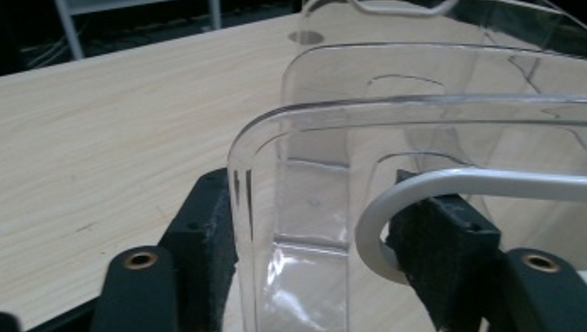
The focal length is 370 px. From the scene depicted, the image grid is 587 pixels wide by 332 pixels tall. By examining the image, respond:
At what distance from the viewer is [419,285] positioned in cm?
8.4

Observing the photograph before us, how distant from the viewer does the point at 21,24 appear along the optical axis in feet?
5.93

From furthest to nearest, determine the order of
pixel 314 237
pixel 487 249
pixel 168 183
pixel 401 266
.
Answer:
pixel 168 183 > pixel 314 237 > pixel 401 266 > pixel 487 249

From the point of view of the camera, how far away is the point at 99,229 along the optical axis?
22.9cm

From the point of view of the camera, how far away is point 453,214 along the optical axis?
75 mm

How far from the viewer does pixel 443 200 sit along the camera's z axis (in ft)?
0.27

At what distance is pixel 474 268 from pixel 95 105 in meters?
0.36

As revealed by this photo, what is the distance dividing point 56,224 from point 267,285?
0.14m

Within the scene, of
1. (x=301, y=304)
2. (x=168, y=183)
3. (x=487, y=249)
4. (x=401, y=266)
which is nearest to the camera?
(x=487, y=249)

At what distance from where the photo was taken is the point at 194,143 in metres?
0.30

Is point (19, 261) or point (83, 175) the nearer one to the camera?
point (19, 261)

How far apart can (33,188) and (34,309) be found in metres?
0.10

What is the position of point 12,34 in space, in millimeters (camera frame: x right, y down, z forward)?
(-1005, -471, 1286)

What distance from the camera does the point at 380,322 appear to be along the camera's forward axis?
0.19 m

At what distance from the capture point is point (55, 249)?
21.5 cm

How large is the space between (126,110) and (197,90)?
0.07m

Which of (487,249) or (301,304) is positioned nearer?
(487,249)

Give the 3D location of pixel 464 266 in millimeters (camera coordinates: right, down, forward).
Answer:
(32, 19, 70)

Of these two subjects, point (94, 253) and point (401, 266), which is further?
point (94, 253)

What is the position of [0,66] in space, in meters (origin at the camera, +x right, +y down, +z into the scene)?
(-1.116, -0.379, 1.367)

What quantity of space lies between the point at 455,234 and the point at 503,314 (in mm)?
15

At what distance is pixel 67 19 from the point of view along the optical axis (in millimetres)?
1623

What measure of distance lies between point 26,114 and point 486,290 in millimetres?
381
